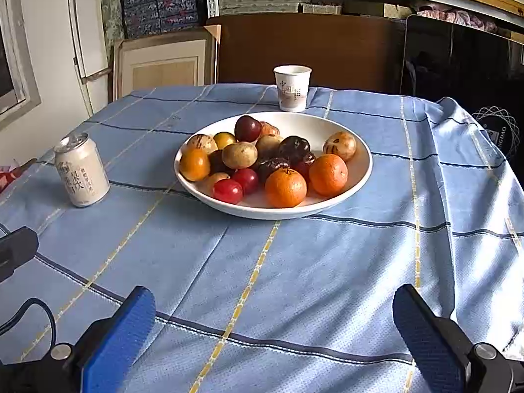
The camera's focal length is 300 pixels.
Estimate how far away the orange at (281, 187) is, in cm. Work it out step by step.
True size ≈ 4.5 cm
Endpoints: (265, 187), (306, 187)
Size in pixels = 306 - 265 = 41 px
Distance = focal length × true size / size in pixels = 300 × 4.5 / 41 = 32.9 cm
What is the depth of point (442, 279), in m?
0.258
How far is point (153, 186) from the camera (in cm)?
39.8
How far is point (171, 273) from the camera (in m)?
0.281
